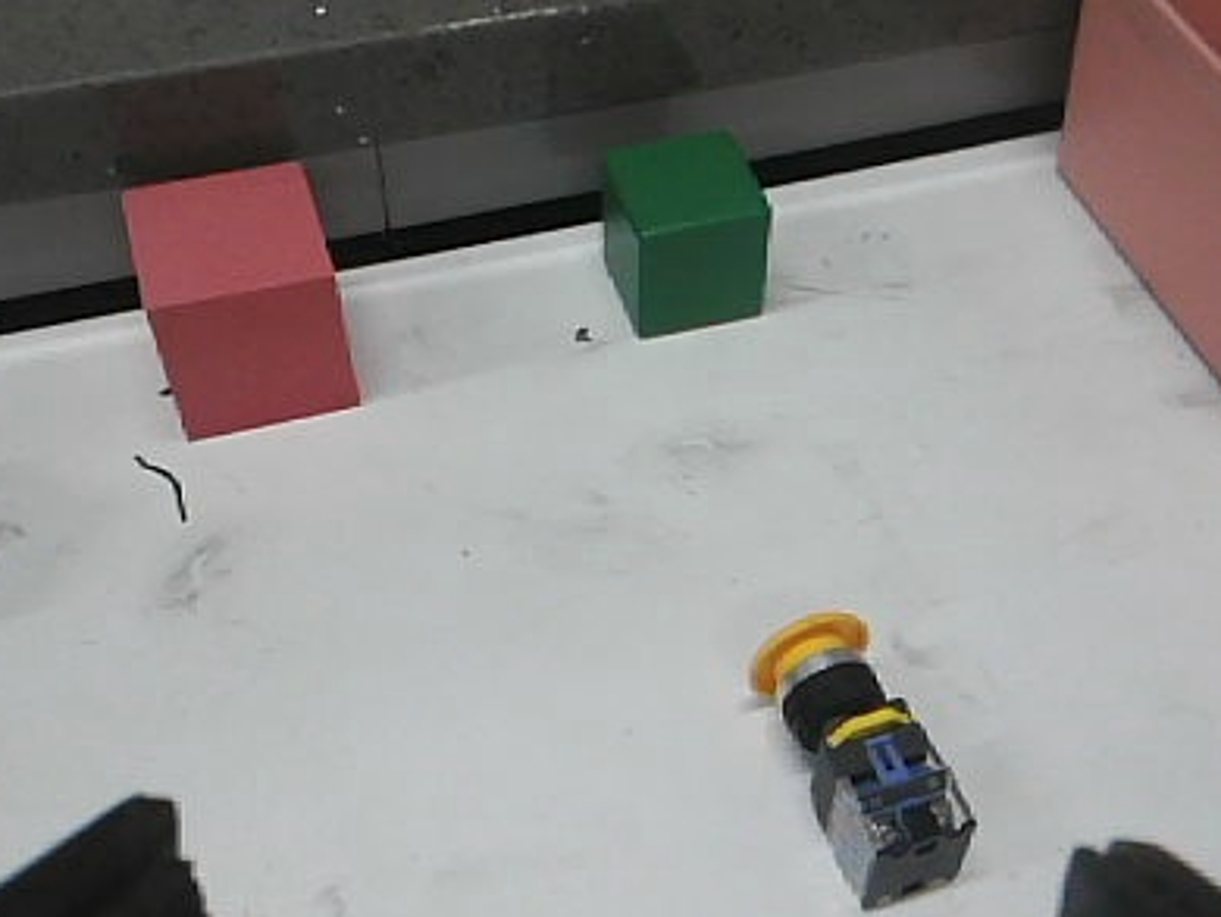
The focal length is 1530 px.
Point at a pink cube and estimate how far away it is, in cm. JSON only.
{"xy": [236, 270], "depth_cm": 47.9}
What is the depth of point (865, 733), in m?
0.406
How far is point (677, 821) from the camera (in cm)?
42.9
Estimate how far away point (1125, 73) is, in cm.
53.7
